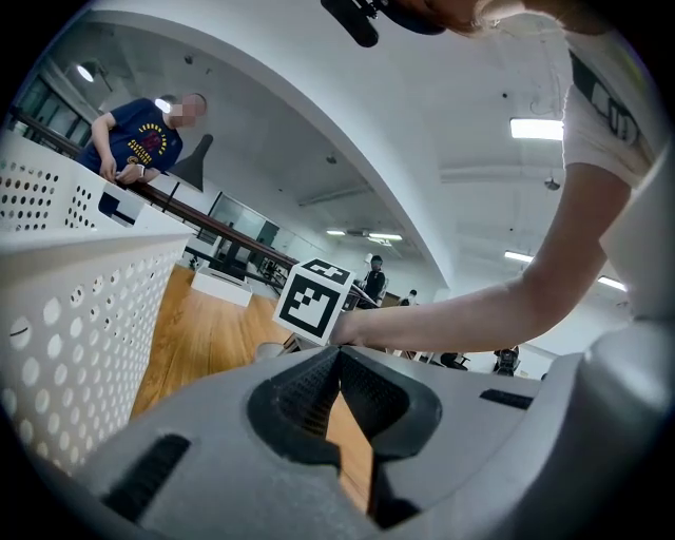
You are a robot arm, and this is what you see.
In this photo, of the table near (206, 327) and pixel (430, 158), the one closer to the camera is the table near (206, 327).
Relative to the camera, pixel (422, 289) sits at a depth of 4.61 m.
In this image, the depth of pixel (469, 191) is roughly 2.23 m.
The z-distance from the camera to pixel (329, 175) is 3.86 m.
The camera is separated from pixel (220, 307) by 0.43 m.
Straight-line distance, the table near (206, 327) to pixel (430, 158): 3.16 m.
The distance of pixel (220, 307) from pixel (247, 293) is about 0.12 m.
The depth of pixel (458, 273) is 3.90 m.
